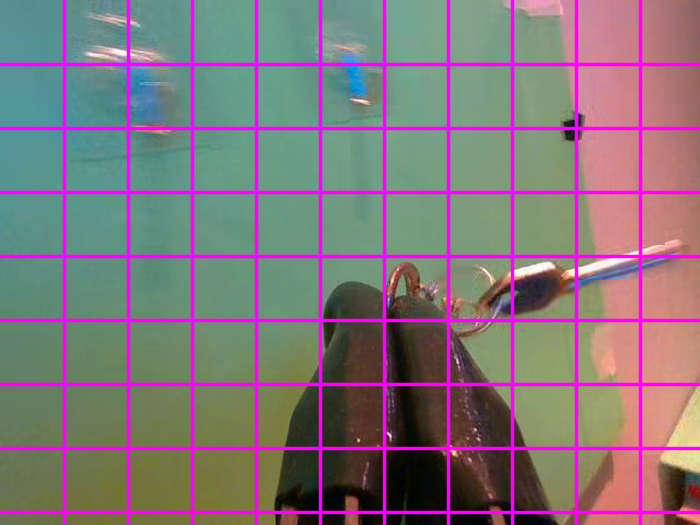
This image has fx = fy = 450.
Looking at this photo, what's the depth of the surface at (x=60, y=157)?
Approx. 13.3 centimetres
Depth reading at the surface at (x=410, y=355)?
Approx. 7.0 centimetres
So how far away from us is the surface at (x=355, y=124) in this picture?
Approx. 21.4 centimetres
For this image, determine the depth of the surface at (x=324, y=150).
Approx. 20.1 centimetres
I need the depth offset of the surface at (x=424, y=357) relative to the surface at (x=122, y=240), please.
Approx. -7.6 centimetres
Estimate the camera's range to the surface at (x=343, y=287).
Approx. 10.2 centimetres
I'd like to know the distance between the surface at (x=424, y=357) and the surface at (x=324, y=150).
Approx. 14.9 centimetres
